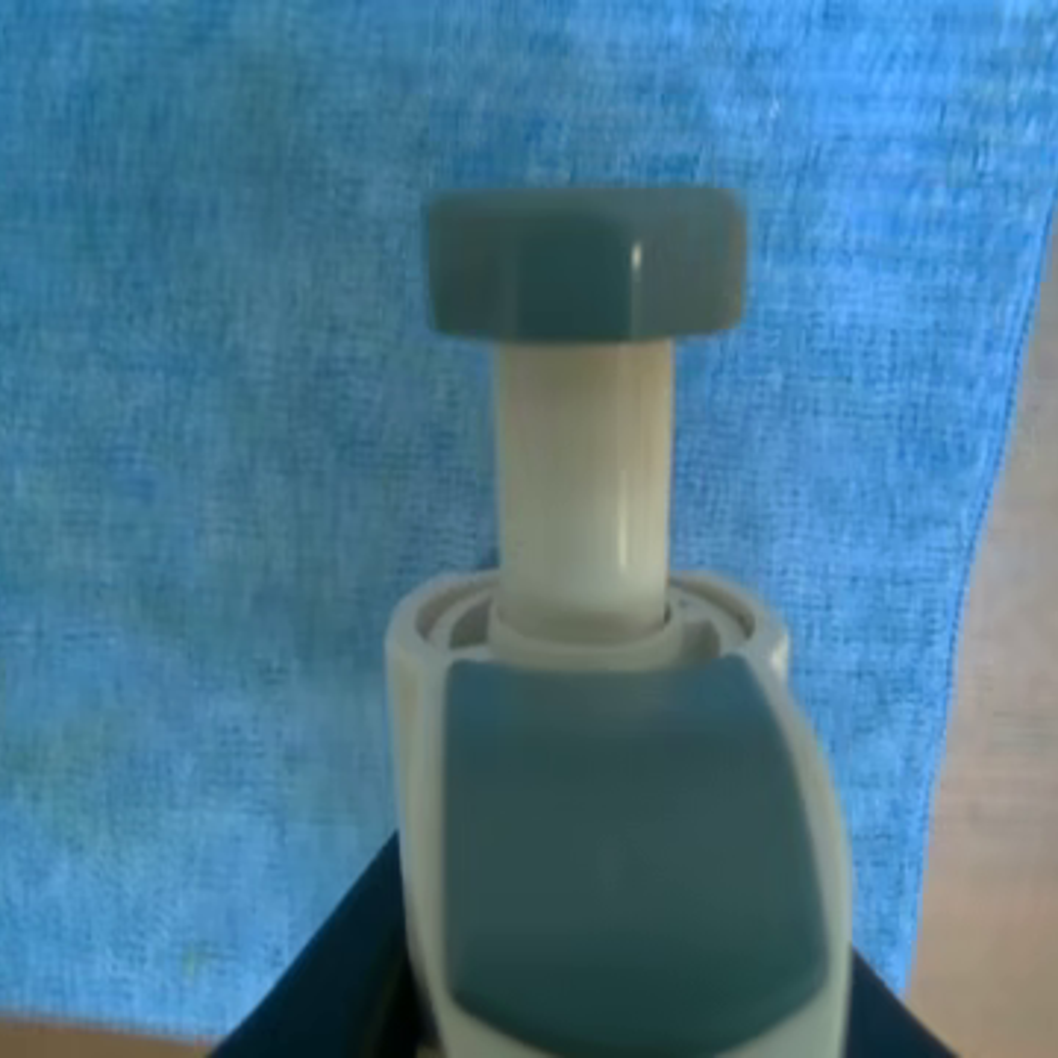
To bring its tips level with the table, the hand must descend 5.0 inches.
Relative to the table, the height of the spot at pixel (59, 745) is 0.0 inches.
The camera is 8.4 inches above the table.
